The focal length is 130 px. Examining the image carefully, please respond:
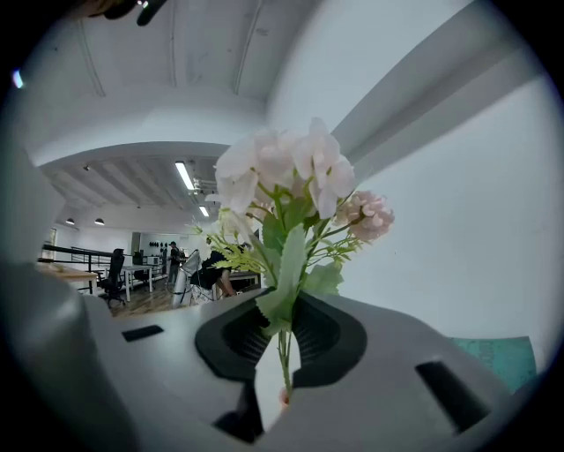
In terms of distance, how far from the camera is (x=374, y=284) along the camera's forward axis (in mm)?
408

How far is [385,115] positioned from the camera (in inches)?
12.43

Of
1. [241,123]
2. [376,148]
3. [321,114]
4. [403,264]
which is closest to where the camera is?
[403,264]

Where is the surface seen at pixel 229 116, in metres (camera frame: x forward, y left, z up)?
(1.257, 0.639, 1.237)

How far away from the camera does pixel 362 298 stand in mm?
448

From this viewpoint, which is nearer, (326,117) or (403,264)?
(403,264)

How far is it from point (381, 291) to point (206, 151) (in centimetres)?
176.6

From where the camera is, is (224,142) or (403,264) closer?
(403,264)

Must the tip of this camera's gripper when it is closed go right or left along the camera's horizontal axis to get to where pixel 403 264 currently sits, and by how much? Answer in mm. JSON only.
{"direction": "right", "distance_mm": 385}

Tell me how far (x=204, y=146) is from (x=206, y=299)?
157.4 centimetres

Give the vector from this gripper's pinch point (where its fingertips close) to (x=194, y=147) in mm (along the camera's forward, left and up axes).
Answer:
(1024, 931, 820)

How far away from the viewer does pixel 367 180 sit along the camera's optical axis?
461 millimetres

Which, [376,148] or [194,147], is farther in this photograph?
[194,147]

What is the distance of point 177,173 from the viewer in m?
2.880

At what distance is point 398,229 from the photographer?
1.144 feet

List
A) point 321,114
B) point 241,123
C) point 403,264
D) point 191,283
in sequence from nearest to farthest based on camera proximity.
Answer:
point 403,264 < point 321,114 < point 191,283 < point 241,123

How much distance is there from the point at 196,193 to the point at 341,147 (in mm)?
3954

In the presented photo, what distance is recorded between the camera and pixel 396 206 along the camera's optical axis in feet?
1.172

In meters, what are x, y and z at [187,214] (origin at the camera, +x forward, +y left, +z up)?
(4.293, 3.591, 0.260)

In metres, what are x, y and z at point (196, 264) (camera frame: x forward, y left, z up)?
(1.215, 0.926, -0.458)

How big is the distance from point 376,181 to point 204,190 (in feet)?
12.752

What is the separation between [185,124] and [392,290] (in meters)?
2.039

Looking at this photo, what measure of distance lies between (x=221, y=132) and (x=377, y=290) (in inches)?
68.73

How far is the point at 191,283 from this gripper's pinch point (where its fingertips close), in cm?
150.1

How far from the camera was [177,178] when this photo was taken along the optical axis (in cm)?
307.7

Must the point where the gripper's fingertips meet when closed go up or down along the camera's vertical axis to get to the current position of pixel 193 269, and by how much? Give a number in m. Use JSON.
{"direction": "down", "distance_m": 0.456}

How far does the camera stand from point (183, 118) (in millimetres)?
1038
